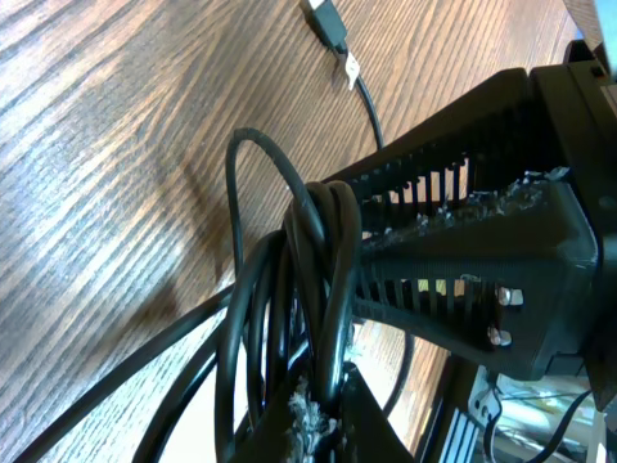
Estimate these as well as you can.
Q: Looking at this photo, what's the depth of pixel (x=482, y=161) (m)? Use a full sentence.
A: In this image, the depth of pixel (x=482, y=161) is roughly 0.13 m.
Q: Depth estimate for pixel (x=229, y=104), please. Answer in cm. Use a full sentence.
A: From the viewpoint of this photo, pixel (x=229, y=104) is 18 cm away.
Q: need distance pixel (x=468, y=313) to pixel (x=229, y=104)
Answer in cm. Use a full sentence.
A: Going straight from pixel (x=468, y=313) to pixel (x=229, y=104) covers 13 cm.
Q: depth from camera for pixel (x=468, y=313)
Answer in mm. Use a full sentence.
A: Seen from the camera, pixel (x=468, y=313) lies at a depth of 120 mm.
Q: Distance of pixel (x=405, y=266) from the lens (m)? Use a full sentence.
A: Looking through the camera, pixel (x=405, y=266) is about 0.11 m away.
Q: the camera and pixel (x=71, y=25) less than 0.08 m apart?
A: No
